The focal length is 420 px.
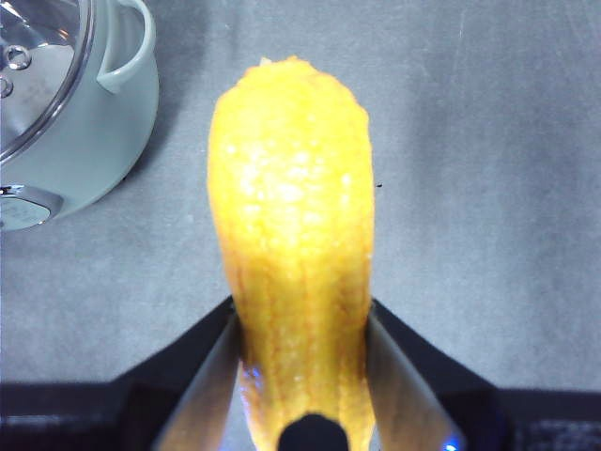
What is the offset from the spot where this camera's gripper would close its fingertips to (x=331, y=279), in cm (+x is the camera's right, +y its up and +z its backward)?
(0.5, 1.6, 1.6)

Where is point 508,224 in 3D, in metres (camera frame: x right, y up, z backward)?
(0.188, 0.000, -0.400)

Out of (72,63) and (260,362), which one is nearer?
(260,362)

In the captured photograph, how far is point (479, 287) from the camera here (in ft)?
1.281

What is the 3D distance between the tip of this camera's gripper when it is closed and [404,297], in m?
0.284

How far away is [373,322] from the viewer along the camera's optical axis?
11.2cm

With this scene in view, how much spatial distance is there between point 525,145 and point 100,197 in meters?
0.415

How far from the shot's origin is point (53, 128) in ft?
0.948

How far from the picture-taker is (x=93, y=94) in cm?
30.5

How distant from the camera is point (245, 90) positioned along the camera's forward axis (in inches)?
4.14

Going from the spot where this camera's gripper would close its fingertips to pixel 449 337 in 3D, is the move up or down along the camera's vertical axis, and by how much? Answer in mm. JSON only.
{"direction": "down", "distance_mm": 73}

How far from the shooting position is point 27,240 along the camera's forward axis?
16.17 inches

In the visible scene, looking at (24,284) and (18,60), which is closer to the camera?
(18,60)

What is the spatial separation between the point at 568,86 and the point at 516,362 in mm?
271

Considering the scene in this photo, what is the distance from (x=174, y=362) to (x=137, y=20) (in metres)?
0.309

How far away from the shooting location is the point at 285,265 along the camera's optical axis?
105mm

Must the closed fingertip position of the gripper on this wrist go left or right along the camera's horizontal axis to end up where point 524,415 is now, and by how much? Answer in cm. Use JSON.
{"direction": "right", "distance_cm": 2.7}

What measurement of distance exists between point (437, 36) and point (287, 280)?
40.6 centimetres

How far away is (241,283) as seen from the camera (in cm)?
11.0

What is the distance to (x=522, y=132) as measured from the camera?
16.24 inches

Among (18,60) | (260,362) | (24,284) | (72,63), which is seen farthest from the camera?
(24,284)

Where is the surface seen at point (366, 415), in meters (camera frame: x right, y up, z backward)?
(0.009, -0.031, -0.068)

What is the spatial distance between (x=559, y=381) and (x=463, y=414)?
397mm

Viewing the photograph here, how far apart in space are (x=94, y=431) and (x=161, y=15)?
47.6cm

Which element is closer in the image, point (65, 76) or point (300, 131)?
point (300, 131)

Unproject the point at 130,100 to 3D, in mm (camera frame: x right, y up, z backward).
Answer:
(-145, 102, -350)

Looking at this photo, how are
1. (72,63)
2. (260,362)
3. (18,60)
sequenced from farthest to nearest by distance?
(18,60)
(72,63)
(260,362)
